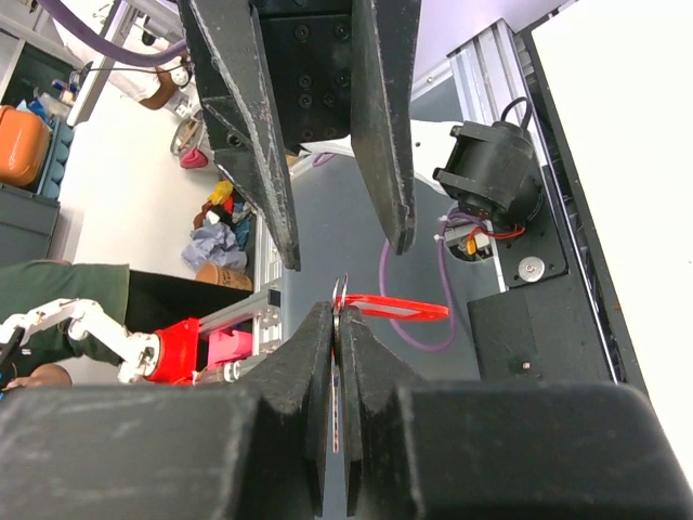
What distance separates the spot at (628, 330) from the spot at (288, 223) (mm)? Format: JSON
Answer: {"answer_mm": 410}
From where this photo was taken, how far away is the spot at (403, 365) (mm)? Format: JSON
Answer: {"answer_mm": 89}
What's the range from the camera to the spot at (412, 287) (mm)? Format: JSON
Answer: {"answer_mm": 593}
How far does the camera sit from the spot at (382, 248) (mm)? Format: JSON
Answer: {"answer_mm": 650}
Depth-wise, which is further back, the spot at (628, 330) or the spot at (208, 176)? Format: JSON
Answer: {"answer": "spot at (208, 176)"}
